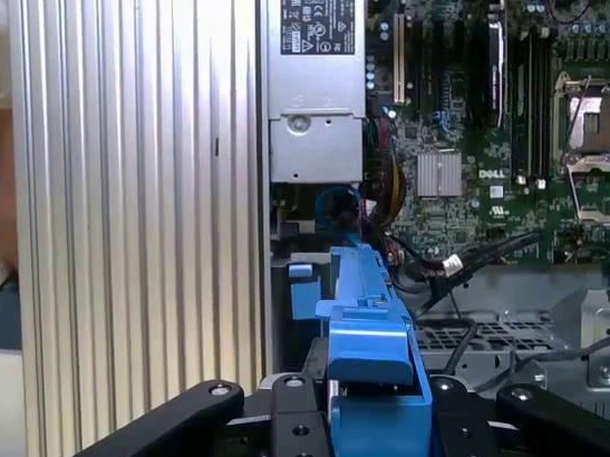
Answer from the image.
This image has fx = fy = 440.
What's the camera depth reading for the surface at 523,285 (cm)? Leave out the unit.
45.5
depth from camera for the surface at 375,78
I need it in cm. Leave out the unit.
42.7
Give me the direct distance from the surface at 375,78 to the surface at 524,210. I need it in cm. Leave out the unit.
20.1
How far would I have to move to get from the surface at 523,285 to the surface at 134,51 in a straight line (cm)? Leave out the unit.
47.9
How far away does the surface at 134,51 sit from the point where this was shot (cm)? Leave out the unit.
46.6
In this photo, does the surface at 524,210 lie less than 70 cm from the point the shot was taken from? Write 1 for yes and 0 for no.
1
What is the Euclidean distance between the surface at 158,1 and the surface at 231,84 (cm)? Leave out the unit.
11.4
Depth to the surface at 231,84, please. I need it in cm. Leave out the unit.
46.6
